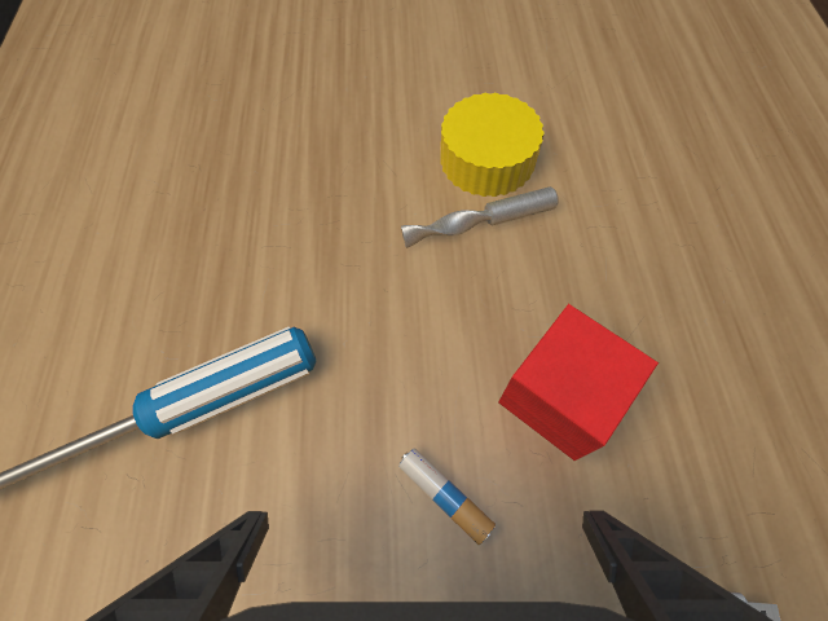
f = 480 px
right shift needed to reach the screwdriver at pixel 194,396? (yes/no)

no

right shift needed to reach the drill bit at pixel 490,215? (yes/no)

yes

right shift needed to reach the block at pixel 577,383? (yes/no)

yes

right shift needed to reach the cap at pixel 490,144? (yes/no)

yes

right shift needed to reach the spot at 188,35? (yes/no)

no

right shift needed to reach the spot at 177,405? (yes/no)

no

